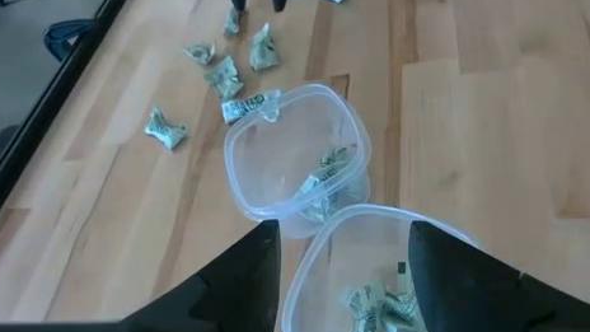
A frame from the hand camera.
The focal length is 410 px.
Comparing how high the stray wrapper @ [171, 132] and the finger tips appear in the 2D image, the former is higher.
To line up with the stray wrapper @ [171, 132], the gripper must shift left.
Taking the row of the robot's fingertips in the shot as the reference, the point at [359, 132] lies above it.
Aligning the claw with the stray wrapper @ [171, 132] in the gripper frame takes 136 mm left and 43 mm down.
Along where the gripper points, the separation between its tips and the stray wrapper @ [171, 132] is 264 mm.
